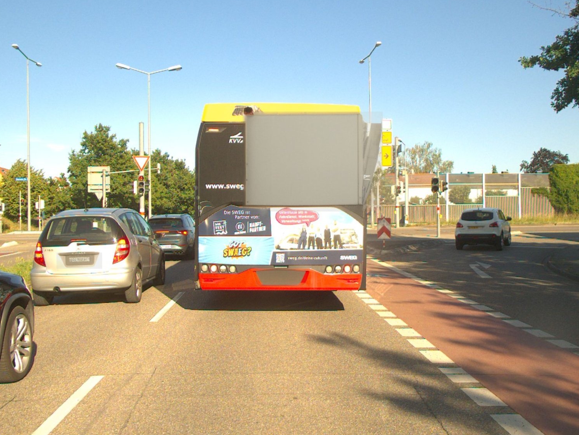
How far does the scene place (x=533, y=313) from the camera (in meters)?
9.78

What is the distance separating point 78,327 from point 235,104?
3702 millimetres

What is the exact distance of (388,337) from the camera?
25.2ft

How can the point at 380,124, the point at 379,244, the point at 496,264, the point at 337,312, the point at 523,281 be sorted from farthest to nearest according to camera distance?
1. the point at 380,124
2. the point at 379,244
3. the point at 496,264
4. the point at 523,281
5. the point at 337,312

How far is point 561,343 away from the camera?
757 cm

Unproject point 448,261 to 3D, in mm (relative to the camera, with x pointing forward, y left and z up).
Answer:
(19589, -4976, -1308)

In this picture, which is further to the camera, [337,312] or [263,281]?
[337,312]

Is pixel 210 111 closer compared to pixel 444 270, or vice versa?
pixel 210 111

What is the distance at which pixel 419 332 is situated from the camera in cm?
809

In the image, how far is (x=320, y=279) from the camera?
29.8ft

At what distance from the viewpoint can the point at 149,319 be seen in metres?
9.04

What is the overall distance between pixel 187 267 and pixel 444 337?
35.0 feet

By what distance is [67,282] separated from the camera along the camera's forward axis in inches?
400

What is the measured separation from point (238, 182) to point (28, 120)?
1560 inches

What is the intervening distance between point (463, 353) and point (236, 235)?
11.9 feet

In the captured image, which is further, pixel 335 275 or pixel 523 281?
pixel 523 281

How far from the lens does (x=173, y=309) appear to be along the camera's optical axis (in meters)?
9.79

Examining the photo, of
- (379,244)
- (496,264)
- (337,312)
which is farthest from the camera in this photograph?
(379,244)

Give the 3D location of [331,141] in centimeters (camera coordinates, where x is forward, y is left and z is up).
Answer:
(907, -61, 104)

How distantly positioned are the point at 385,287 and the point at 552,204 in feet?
196

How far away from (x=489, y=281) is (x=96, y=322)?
8873mm

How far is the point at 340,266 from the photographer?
9.16 meters

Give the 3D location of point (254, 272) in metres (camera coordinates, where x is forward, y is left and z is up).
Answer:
(9.06, 0.51, -0.75)
